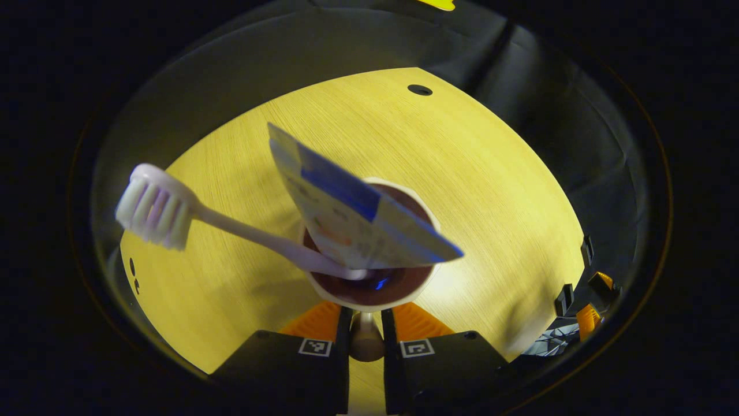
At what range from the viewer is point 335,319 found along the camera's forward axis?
0.302 ft

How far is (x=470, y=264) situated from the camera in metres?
0.192

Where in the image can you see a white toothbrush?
[231,226]

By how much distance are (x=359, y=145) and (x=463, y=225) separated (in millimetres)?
185

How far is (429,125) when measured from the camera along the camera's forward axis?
0.267 m

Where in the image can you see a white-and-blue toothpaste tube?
[352,217]

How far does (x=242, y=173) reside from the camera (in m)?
0.221

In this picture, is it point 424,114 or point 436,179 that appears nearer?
point 436,179

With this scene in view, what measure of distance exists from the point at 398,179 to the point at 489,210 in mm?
136

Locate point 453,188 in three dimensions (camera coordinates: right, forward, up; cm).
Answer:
(11.3, 22.7, 3.7)

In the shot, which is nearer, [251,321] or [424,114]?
[251,321]

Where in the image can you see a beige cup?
[426, 274]

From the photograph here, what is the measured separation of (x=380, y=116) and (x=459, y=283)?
303 millimetres

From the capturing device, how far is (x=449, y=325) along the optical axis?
165mm

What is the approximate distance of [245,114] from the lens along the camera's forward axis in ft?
0.855

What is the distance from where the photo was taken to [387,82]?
1.039 ft

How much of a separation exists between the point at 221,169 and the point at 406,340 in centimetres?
33.4

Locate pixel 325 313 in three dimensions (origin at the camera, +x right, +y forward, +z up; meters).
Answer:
(-0.027, 0.099, -0.072)

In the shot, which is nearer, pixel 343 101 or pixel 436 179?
pixel 436 179

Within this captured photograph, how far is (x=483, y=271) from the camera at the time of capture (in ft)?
0.620
